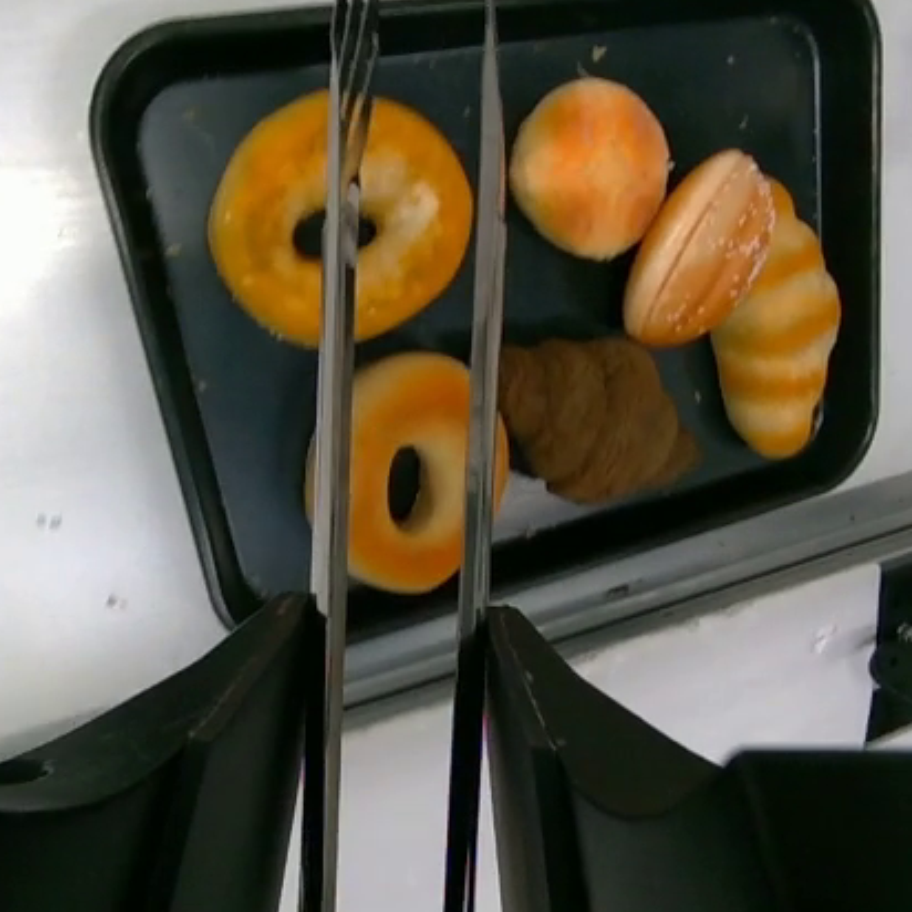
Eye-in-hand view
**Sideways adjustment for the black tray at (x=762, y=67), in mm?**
153 mm to the right.

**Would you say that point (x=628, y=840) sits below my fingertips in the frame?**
Yes.

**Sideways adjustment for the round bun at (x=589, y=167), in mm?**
66 mm to the right.

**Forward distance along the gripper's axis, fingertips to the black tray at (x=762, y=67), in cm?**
Around 32.2 cm to go.

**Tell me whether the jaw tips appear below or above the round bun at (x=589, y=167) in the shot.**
In the shot, the jaw tips are below the round bun at (x=589, y=167).

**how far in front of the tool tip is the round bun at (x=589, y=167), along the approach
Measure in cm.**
I'd say 23.5 cm.

